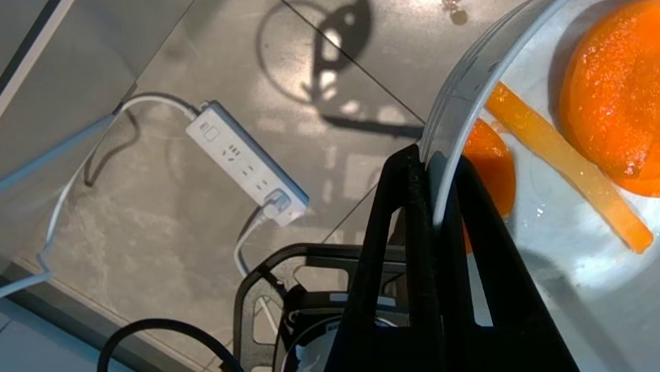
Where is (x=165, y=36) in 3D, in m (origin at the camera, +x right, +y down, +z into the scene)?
(-0.210, -0.191, 0.706)

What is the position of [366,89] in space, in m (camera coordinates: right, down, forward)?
(0.055, -0.143, 0.787)

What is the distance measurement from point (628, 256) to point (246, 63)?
696 millimetres

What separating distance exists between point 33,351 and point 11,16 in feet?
2.279

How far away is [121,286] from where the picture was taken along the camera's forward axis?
944mm

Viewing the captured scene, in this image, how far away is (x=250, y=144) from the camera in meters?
0.811

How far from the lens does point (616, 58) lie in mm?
115

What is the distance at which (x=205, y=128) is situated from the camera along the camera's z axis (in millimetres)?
794

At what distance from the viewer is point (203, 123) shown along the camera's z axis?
0.791m

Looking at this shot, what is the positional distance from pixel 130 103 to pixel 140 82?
0.035 m

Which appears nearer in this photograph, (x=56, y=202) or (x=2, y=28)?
(x=2, y=28)

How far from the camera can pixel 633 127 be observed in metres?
0.121

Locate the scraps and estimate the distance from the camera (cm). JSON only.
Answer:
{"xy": [640, 91], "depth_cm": 11.7}

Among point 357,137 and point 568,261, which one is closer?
point 568,261

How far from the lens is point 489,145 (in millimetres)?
130

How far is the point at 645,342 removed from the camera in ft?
0.453

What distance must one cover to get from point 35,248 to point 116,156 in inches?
9.02
